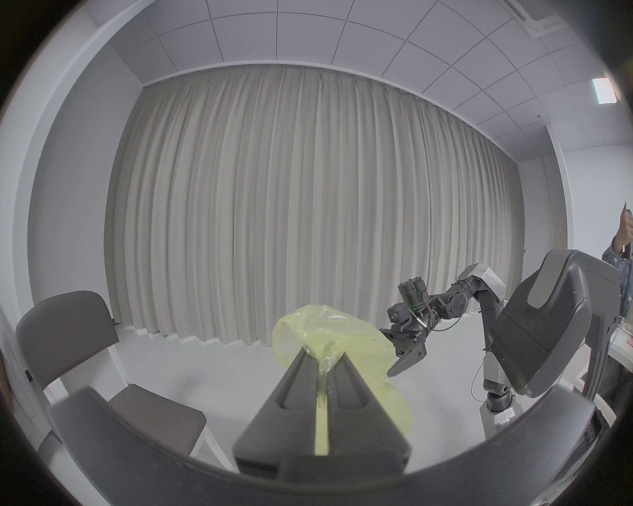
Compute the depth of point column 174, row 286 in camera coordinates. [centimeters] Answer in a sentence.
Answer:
Relative to the camera, point column 174, row 286 sits at a depth of 121.2cm.
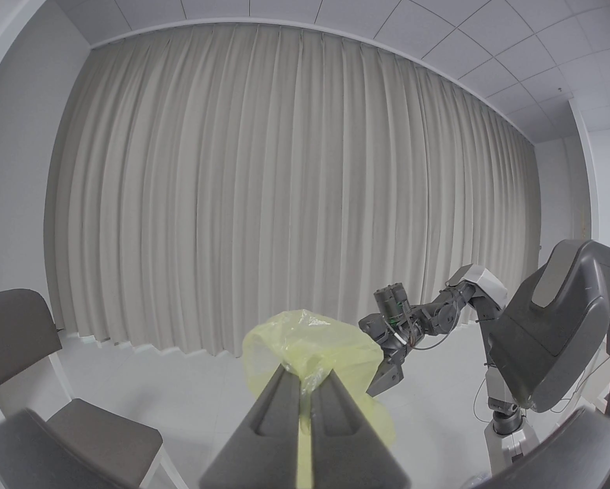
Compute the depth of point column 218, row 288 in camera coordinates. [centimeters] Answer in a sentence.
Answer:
Relative to the camera, point column 218, row 288 sits at a depth of 135.0cm.
